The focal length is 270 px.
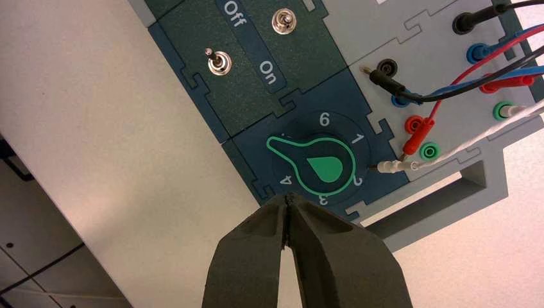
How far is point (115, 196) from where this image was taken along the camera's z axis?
0.320 metres

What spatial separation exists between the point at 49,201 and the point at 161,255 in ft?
0.510

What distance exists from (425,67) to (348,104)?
0.057m

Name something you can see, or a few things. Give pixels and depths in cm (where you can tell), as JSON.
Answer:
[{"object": "plugged wires", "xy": [461, 77]}, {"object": "green knob", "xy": [317, 169], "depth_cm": 18.6}]

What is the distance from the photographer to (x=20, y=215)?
1.129ft

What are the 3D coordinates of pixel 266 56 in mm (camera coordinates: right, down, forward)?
(-3, -69, 193)

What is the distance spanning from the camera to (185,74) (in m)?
0.199

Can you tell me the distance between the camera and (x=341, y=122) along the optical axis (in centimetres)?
19.9

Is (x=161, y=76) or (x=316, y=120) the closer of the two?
(x=316, y=120)

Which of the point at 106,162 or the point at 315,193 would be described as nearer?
the point at 315,193

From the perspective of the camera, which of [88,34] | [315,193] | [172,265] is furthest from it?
[172,265]

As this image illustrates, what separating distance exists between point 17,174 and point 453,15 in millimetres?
472

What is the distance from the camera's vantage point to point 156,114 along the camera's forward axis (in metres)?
0.296

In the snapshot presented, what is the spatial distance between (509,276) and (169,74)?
0.440 meters

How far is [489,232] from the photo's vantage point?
0.299m

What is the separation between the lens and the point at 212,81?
19.9 centimetres

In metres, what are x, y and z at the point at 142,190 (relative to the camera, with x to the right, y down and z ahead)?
(-0.149, 0.041, 0.316)

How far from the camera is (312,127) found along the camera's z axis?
0.201 metres
